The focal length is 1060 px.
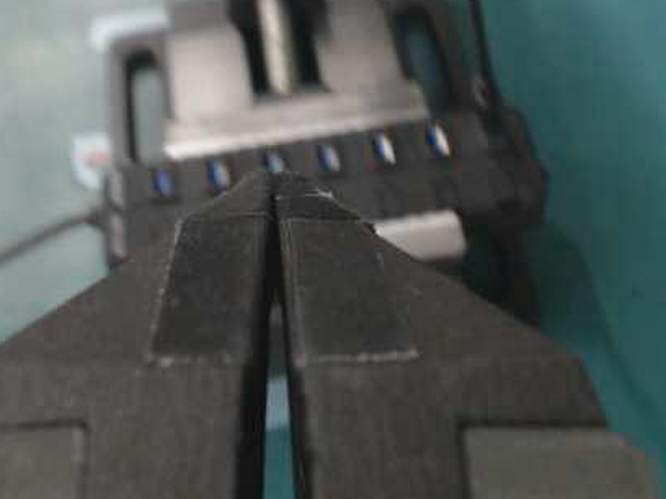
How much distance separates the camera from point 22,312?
0.429 m

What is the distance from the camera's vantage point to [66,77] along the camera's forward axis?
49.5 centimetres

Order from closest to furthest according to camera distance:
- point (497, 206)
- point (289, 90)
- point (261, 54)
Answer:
point (497, 206)
point (289, 90)
point (261, 54)

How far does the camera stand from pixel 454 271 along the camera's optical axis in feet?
1.254

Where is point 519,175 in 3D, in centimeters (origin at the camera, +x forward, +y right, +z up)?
(39.0, 6.8, 2.7)

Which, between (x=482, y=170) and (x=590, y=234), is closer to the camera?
(x=482, y=170)

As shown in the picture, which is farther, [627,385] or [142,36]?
[142,36]

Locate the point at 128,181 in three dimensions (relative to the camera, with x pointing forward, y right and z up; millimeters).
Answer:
(390, -76, 25)

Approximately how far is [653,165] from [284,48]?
164 millimetres

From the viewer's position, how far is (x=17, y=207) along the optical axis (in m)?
0.456

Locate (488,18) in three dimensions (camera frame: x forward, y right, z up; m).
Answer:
(0.506, 0.074, 0.110)

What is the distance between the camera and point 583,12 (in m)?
0.504

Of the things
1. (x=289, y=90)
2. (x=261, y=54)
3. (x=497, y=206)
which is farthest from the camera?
(x=261, y=54)

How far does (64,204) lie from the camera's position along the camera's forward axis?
0.456m

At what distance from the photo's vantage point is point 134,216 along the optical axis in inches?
15.05

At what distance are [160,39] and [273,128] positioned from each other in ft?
0.383

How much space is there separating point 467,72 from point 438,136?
9.1 cm

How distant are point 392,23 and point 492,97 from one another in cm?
9.2

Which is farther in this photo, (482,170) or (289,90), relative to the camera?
(289,90)

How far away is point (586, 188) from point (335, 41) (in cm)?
12.5

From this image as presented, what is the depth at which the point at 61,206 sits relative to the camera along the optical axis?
0.456 m

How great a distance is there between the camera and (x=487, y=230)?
39.7cm

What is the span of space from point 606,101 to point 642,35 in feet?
0.145
